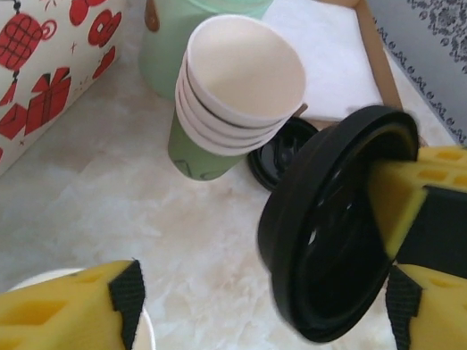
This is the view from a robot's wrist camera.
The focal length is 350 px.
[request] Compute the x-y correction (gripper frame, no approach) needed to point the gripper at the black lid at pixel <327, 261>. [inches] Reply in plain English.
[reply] In the tool frame, pointing the fingers straight at the black lid at pixel <327, 261> calls for a shift of 1.0 in right and 1.4 in down.
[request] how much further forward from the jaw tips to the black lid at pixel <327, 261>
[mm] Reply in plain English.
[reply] Along the tool axis, the black lid at pixel <327, 261> sits beyond the tool tip by 45 mm.
